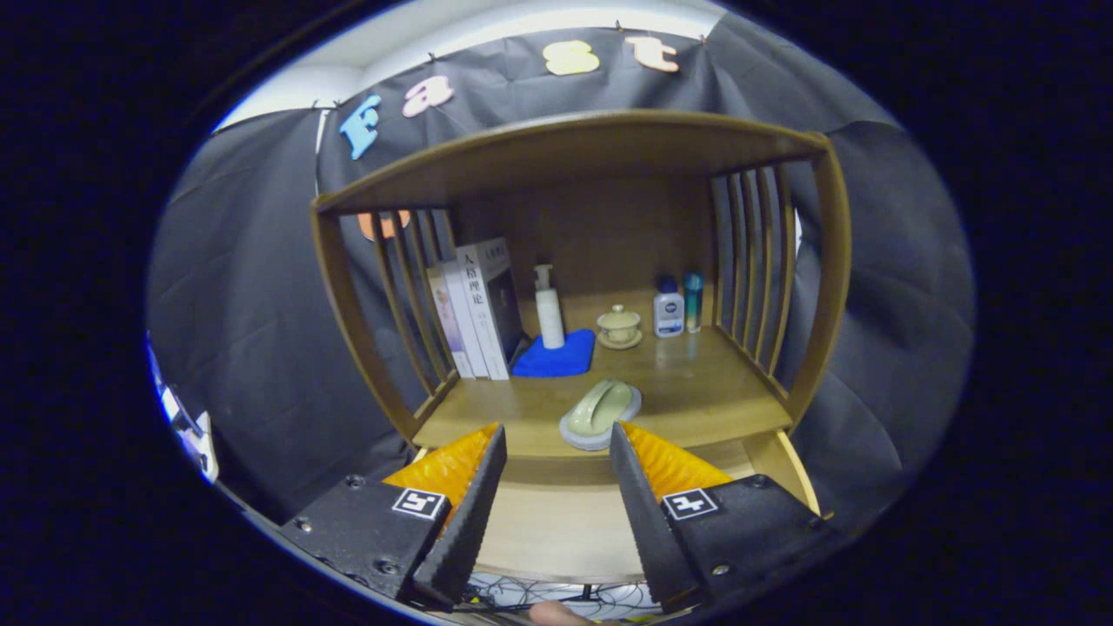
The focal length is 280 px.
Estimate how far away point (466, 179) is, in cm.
32.4
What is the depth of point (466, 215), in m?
0.535
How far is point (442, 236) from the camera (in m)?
0.492
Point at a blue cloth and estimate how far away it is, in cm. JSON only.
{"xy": [566, 362], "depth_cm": 49.9}
